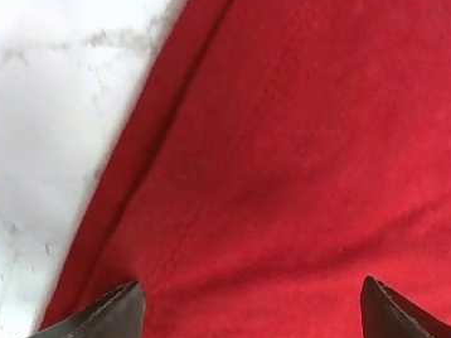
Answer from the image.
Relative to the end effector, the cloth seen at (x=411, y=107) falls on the right.
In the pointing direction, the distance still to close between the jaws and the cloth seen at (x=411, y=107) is 0.06 meters.
